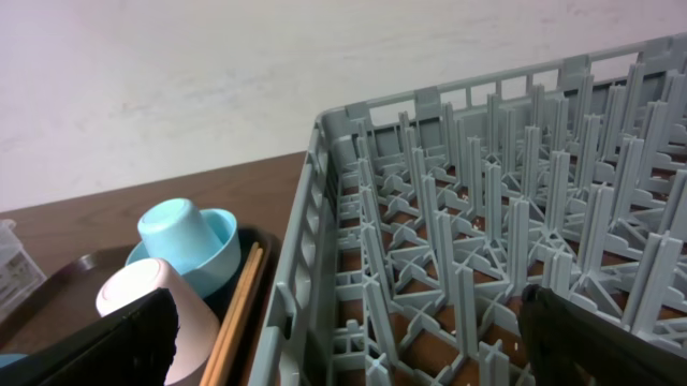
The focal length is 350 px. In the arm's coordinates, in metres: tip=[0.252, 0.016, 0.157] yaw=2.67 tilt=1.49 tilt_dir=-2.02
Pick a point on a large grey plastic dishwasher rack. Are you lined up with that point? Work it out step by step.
Large grey plastic dishwasher rack: pixel (468, 199)
Spot straight below the gripper: below the image
Error right in the image ≈ 0.103 m
Error up in the image ≈ 0.264 m
Image right, in the arm's axes = (cos(yaw), sin(yaw)) = (cos(2.67), sin(2.67)) = (-0.891, 0.454)
Image up, in the arm's axes = (-sin(yaw), cos(yaw)) = (-0.454, -0.891)
Move = error right × image right + error up × image up = 0.103 × (-0.891, 0.454) + 0.264 × (-0.454, -0.891) = (-0.212, -0.188) m
Goal = tip + move = (0.252, 0.016) + (-0.212, -0.188) = (0.040, -0.172) m
Length of the move = √((-0.212)² + (-0.188)²) = 0.283 m
Lined up (within 0.02 m)? 0.283 ≥ 0.02, so no
